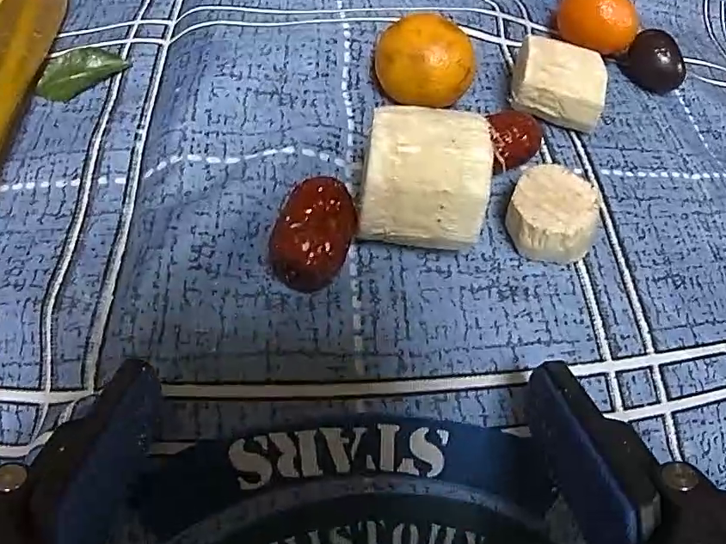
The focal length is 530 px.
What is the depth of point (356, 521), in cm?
10.2
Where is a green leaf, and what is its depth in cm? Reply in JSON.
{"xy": [82, 68], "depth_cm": 17.6}
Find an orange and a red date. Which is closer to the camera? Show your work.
Orange: at (426, 64), depth ≈ 15.8 cm
Red date: at (316, 227), depth ≈ 12.7 cm
Depths: 12.7 < 15.8
Closer to the camera: red date
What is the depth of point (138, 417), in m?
0.095
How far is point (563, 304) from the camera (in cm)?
13.8
